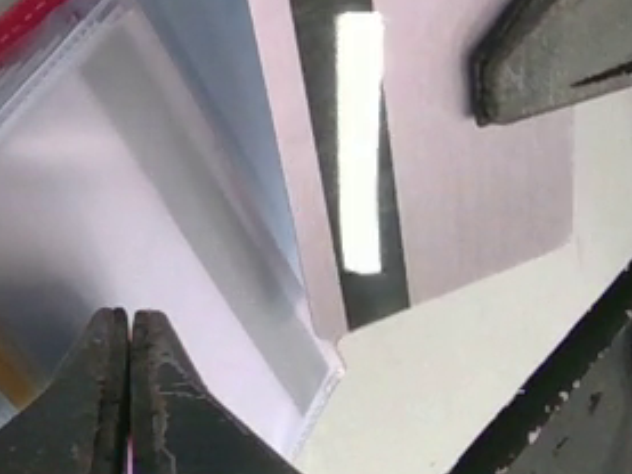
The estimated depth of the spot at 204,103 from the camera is 6.8in.
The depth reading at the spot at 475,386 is 11.0in.
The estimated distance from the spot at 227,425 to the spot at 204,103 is 3.4in.
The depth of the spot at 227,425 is 3.8in.
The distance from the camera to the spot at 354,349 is 9.3in.
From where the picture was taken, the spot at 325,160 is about 6.4in away.
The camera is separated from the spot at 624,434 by 13.8in.
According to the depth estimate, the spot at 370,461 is 9.6in from the camera.
